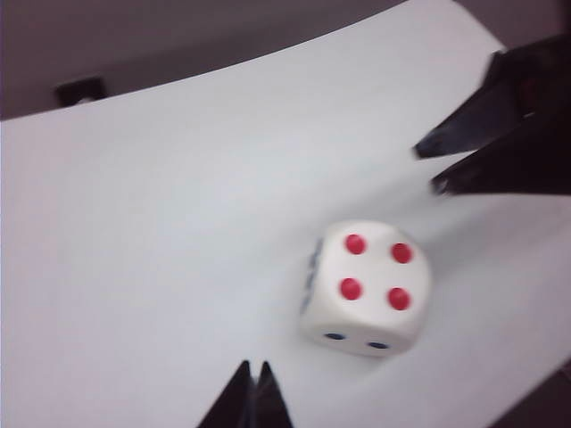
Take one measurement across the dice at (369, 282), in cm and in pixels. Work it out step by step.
Real span ≈ 10.3 cm
Endpoints: (354, 352), (382, 223)
Apparent span = √((382 − 354)² + (352 − 223)²) = 132 px
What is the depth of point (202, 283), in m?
0.34
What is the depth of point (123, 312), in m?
0.32
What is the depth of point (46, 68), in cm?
71.6
